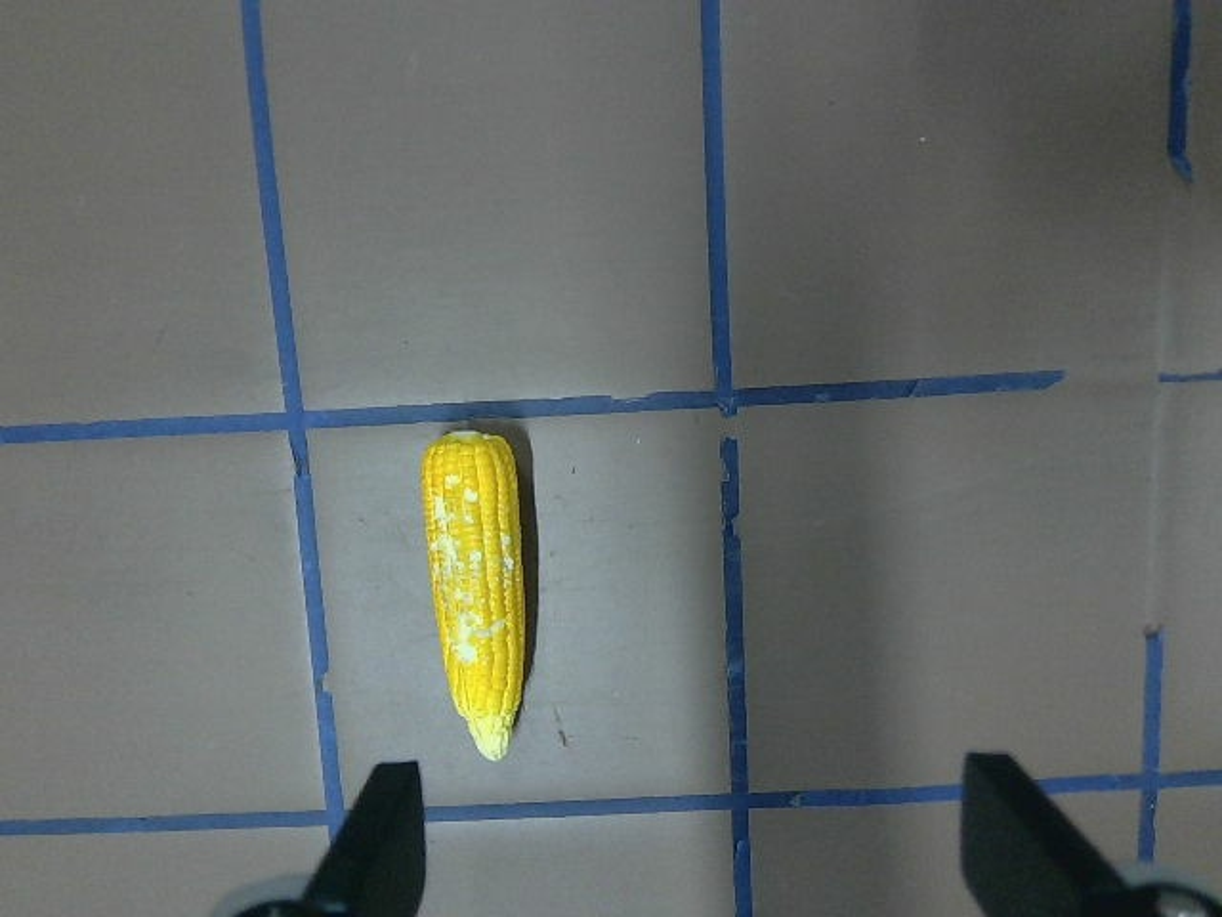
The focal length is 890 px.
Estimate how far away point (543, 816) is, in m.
0.520
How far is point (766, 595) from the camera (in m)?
0.498
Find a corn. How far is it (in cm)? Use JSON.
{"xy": [468, 478], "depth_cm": 44.1}
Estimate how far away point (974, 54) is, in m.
0.454
